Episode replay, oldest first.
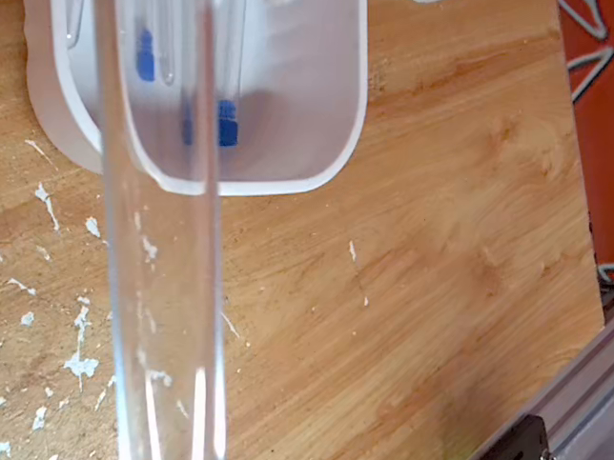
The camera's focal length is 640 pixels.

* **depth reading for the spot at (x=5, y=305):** 26.5 centimetres.
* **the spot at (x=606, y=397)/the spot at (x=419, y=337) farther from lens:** The spot at (x=606, y=397).
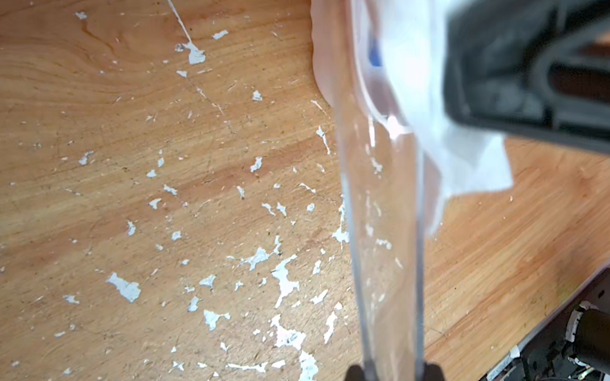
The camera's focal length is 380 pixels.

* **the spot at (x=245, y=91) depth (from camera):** 28.0 centimetres.
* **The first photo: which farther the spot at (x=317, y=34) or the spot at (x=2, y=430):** The spot at (x=317, y=34).
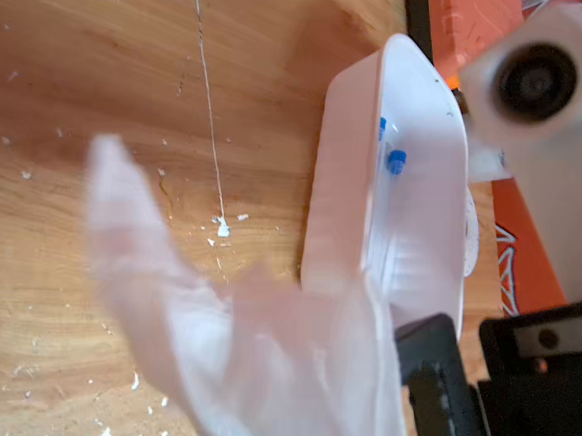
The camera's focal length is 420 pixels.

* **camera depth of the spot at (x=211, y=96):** 28.8 centimetres.
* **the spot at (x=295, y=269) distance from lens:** 33.8 centimetres.
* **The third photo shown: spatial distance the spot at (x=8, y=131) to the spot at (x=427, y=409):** 20.7 centimetres.
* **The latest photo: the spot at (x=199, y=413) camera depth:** 9.4 centimetres.
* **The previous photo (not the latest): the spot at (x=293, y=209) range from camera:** 29.7 centimetres.
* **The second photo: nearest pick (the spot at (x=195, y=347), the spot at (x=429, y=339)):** The spot at (x=195, y=347).
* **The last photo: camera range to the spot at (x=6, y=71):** 18.6 centimetres.
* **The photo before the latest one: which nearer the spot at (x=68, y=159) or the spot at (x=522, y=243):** The spot at (x=68, y=159).
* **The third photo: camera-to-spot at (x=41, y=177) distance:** 19.4 centimetres.
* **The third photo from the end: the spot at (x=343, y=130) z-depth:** 32.7 centimetres.
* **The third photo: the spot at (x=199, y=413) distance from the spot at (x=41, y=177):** 15.8 centimetres.
